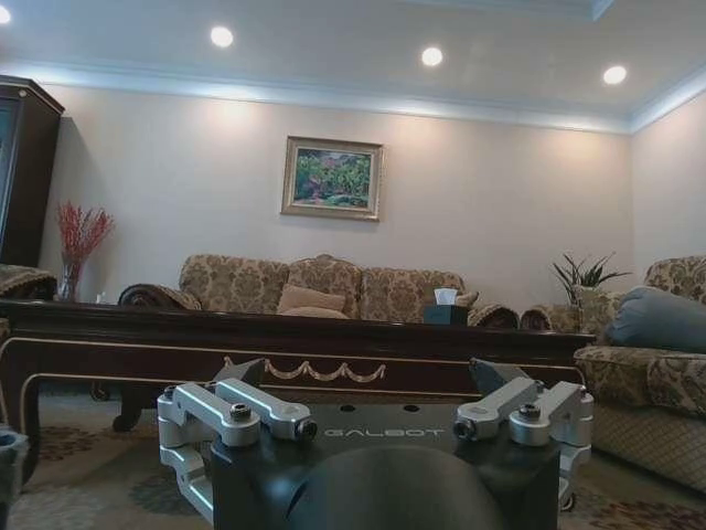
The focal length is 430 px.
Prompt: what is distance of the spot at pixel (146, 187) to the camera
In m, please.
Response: 3.469 m

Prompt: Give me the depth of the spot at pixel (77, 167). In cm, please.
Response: 345.0 cm

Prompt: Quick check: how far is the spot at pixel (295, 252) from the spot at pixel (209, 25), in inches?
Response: 69.4 in

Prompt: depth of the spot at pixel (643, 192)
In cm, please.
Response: 365.0 cm

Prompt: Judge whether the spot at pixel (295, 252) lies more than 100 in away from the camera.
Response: yes

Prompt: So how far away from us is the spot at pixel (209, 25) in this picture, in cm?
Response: 307.8 cm

